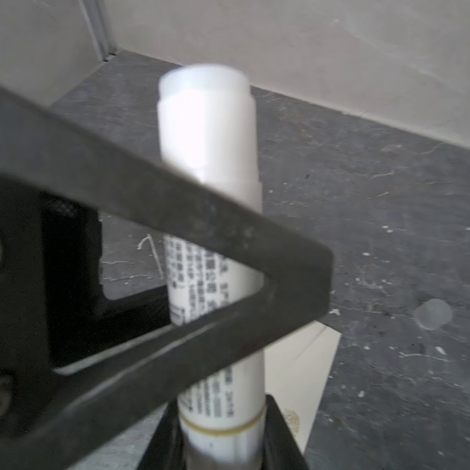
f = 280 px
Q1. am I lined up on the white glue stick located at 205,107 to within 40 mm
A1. nope

